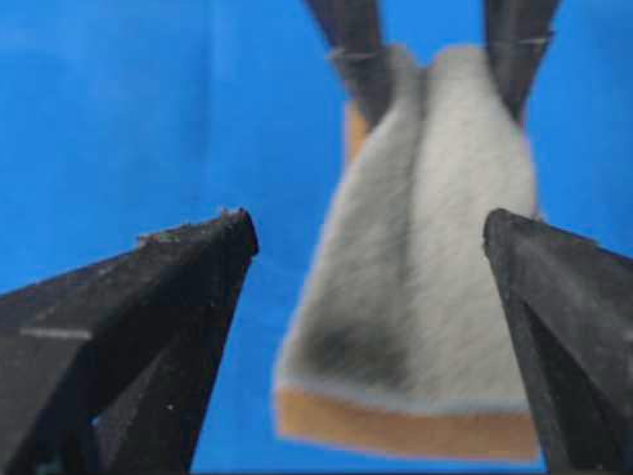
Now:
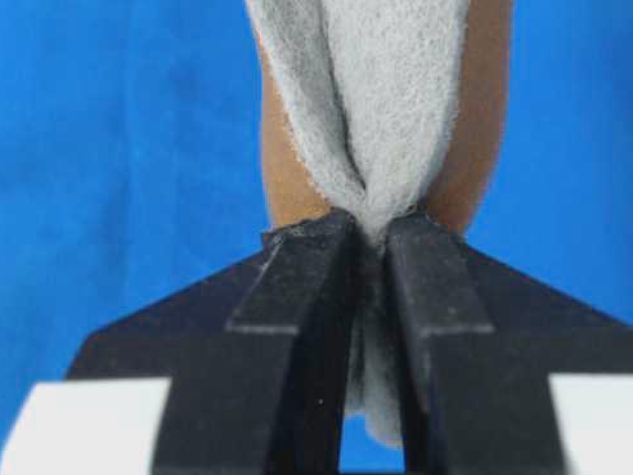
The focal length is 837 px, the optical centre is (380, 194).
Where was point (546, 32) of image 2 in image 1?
[579, 187]
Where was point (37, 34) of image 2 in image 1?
[123, 192]
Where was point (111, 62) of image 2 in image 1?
[187, 217]
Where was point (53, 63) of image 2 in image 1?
[136, 218]
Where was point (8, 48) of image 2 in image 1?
[97, 205]
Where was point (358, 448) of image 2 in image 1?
out of view
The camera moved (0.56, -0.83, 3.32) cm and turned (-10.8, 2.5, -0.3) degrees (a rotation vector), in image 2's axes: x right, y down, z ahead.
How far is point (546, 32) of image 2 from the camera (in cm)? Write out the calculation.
Match in image 1: (579, 187)
Lens distortion: small
Without the rotation = (579, 187) rotated by (10.8, -2.5, 0.3) degrees = (545, 29)
Parallax in y = 29 - 32 = -3 px, too small to triangulate
Depth by eye ≈ 35.7 cm
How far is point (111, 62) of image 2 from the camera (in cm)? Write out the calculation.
Match in image 1: (187, 217)
Lens distortion: small
Without the rotation = (187, 217) rotated by (10.8, -2.5, 0.3) degrees = (146, 56)
Parallax in x = 146 - 111 = 35 px
Pixels from centre = 146 - 380 = -234 px
Depth = (focal length * move right - pixels from centre * move ahead) / parallax = (837 * 0.56 - (-234) * 3.32) / 35 = (468.72 - (-776.88)) / 35 = 1245.6 / 35 = 35.6 cm
